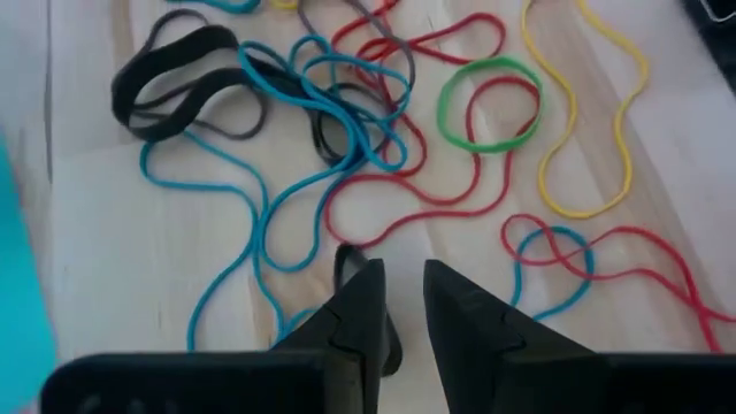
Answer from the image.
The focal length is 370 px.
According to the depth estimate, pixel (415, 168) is 0.186 metres from the camera.
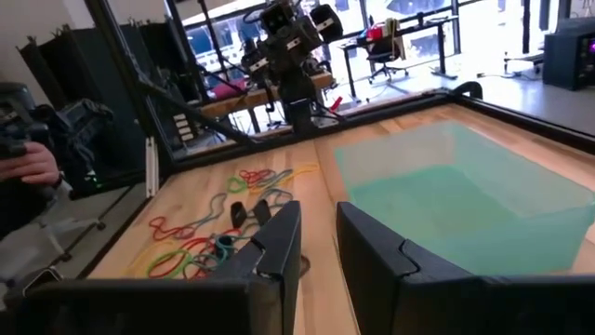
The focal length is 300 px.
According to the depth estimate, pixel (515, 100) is 2.902 metres from the camera.
